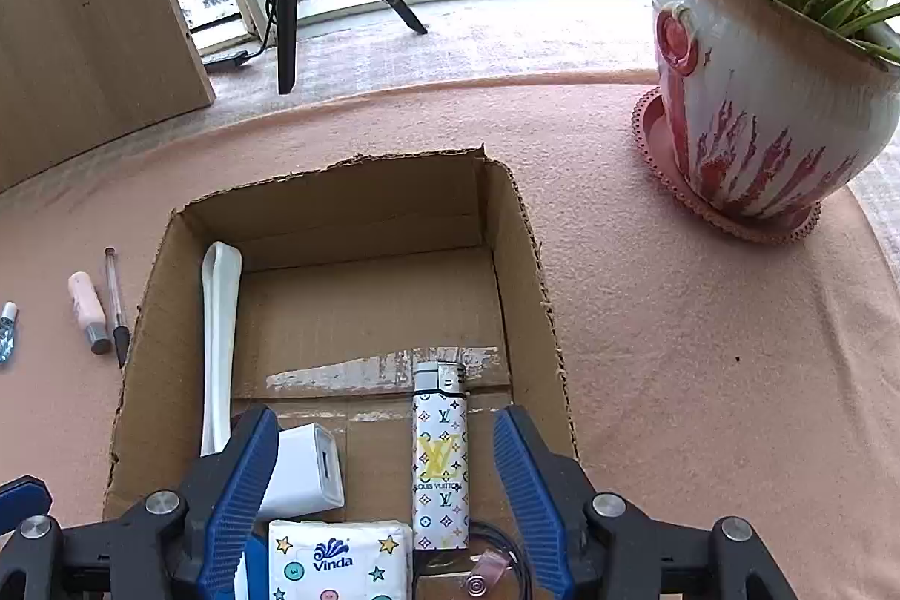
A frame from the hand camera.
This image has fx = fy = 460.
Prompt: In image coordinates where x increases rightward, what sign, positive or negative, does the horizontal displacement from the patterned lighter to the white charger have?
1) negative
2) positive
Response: 1

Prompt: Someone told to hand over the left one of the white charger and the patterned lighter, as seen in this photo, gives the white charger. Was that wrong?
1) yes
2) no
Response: 2

